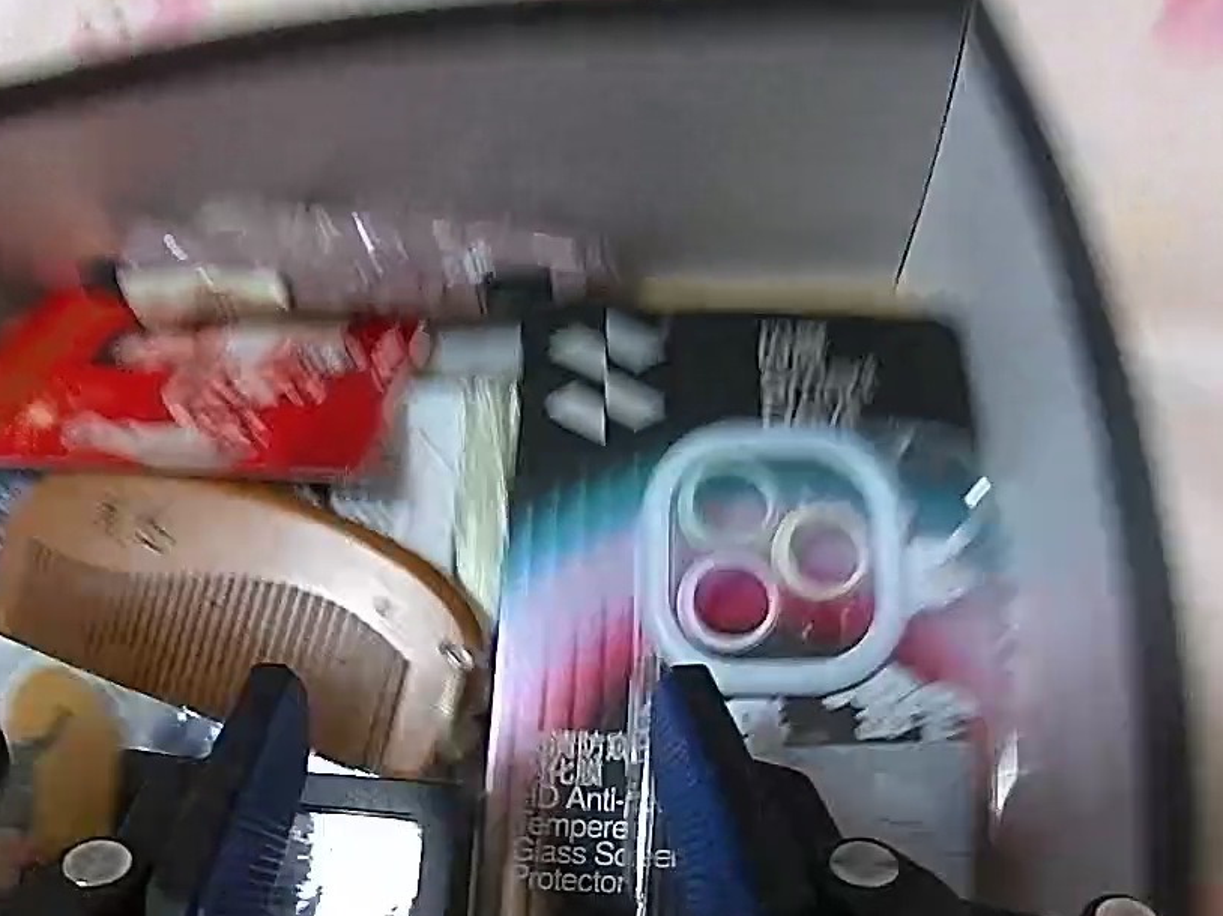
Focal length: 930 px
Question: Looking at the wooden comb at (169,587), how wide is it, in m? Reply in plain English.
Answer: The real-world width of the wooden comb at (169,587) is close to 0.050 metres.

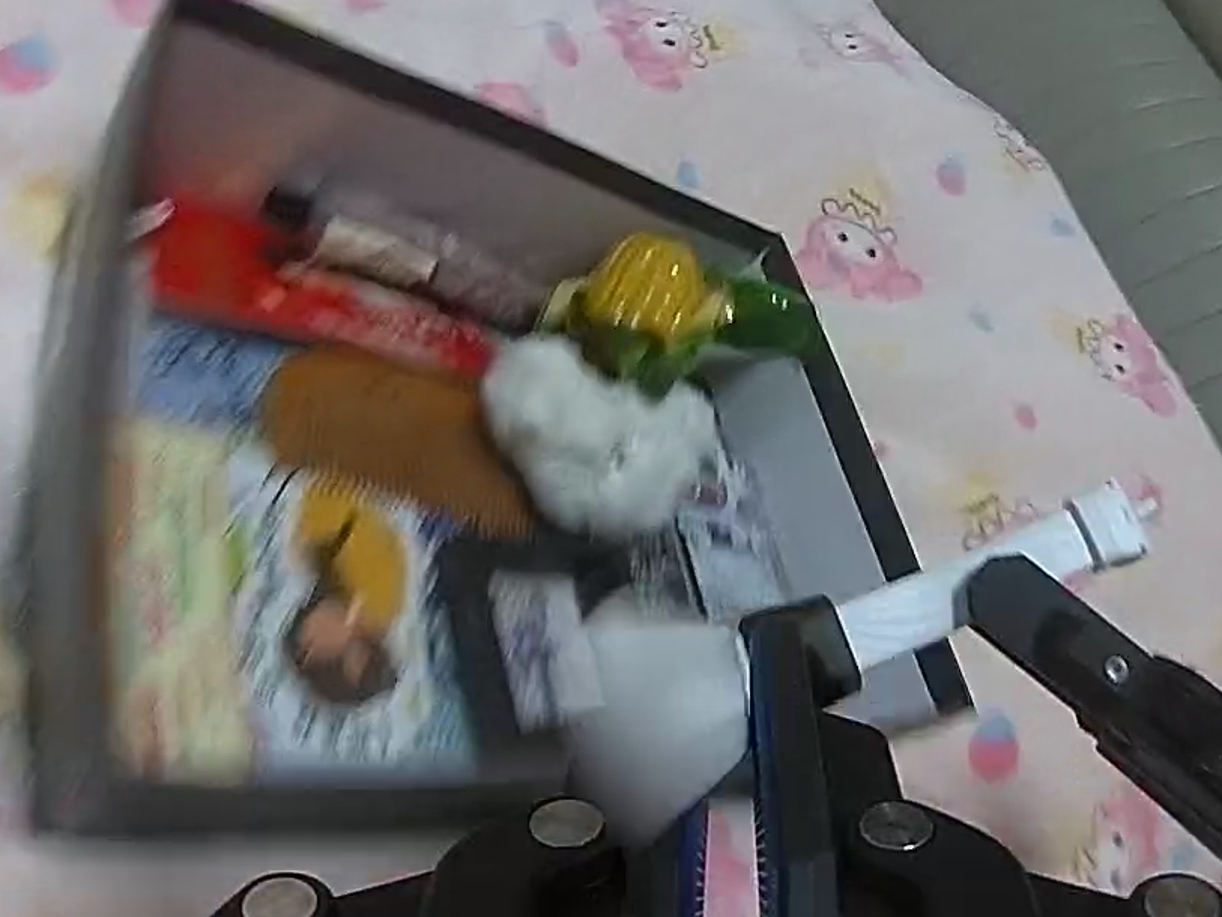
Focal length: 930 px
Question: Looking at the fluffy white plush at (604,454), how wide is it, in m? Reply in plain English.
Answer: The real-world width of the fluffy white plush at (604,454) is close to 0.051 metres.

